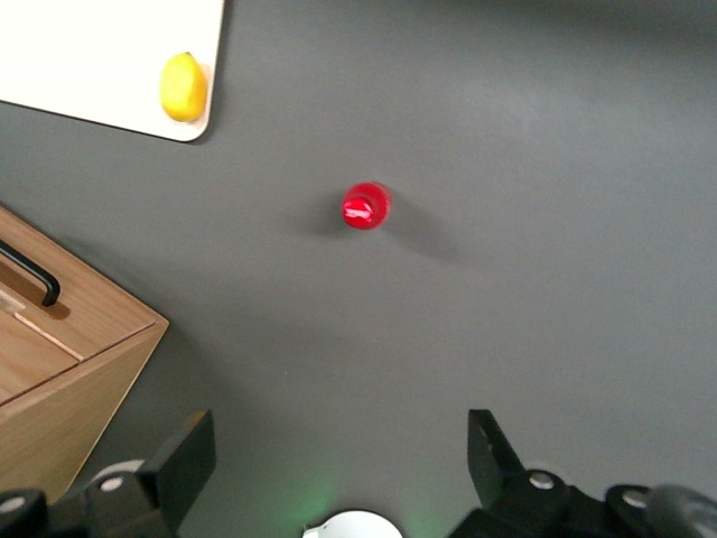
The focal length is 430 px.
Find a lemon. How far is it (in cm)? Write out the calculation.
Position in the image: (183, 84)
Edges: (183, 53), (183, 121)
Span in the image = 121 - 53 = 68 px
Physical span ~ 8.1 cm
Distance from the camera = focal length * physical span / span in the image = 430 * 8.1 / 68 = 51.2 cm
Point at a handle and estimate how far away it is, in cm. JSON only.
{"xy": [43, 275], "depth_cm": 50.0}
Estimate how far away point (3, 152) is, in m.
0.609
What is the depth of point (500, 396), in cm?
62.9
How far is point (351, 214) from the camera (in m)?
0.399
